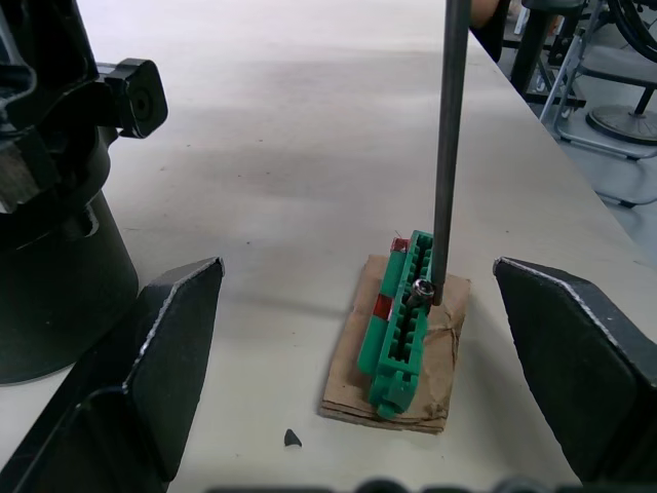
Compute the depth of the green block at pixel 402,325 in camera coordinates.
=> That's 9.5 cm.
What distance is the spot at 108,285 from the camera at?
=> I'd say 9.6 cm.
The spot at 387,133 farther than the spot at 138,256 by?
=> Something like 6.4 cm.
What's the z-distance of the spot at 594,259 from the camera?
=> 12.6 cm, roughly.
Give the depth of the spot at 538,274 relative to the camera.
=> Approximately 8.2 cm.
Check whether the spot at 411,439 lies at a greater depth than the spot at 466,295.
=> No.
